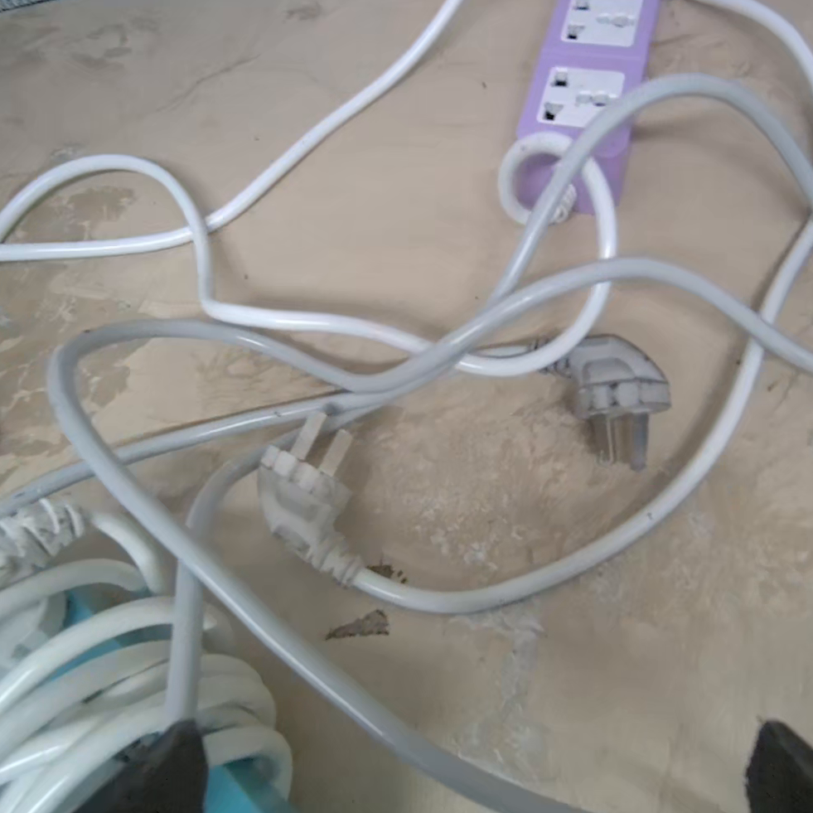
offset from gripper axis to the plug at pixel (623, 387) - right: 49 millimetres, then up: 18 millimetres
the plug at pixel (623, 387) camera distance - 196 millimetres
